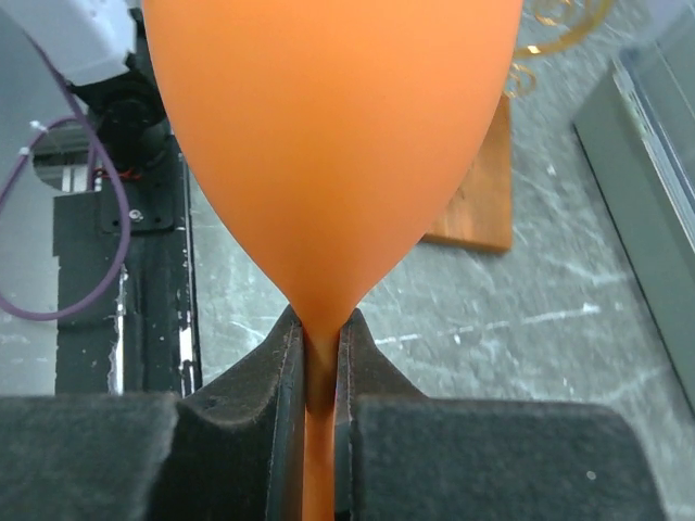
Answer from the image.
ok so pixel (126, 92) and pixel (150, 130), which one is further away from the camera in this shot
Answer: pixel (150, 130)
How far away from the viewer does pixel (669, 220) sit?
Answer: 47.2 cm
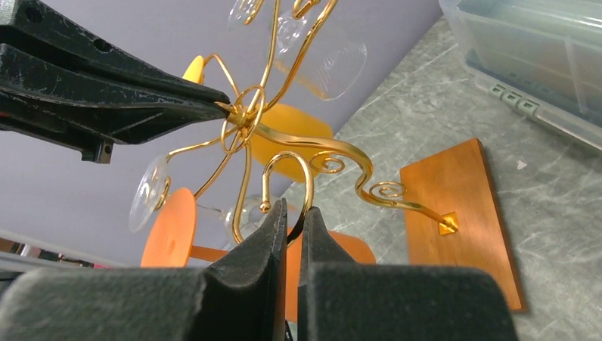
ok so pixel (575, 80) and pixel (85, 215), which one is further away from the camera in this shot
Answer: pixel (85, 215)
How far away from the viewer does pixel (368, 224) sit?
Answer: 53.0 cm
